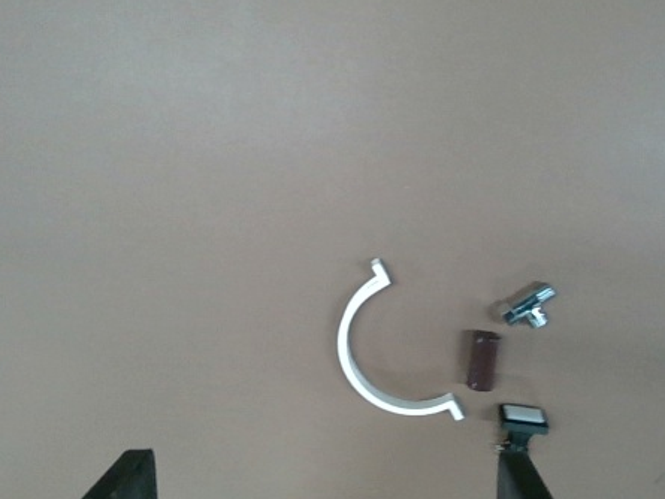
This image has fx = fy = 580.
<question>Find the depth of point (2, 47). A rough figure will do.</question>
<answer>64 centimetres</answer>
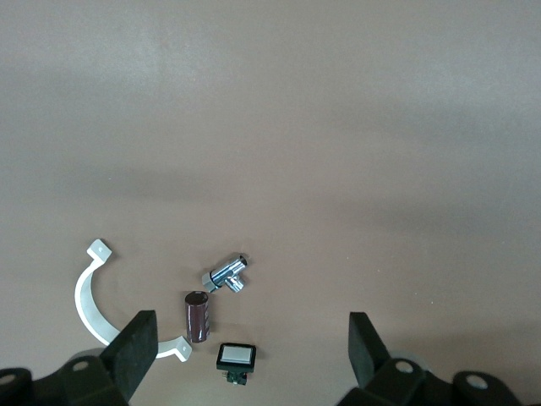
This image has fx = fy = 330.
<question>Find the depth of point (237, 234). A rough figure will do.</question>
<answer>40 centimetres</answer>
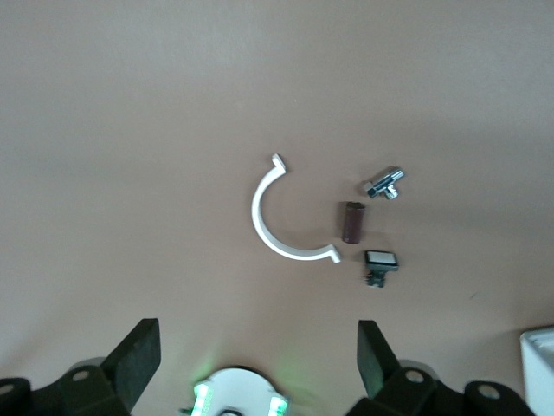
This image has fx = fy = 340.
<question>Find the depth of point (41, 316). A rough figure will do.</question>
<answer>69 centimetres</answer>
